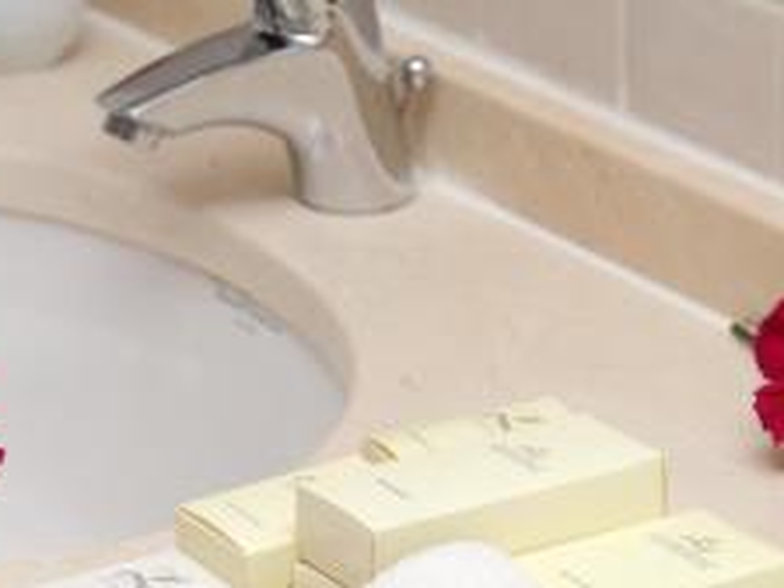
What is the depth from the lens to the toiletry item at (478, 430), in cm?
158.3
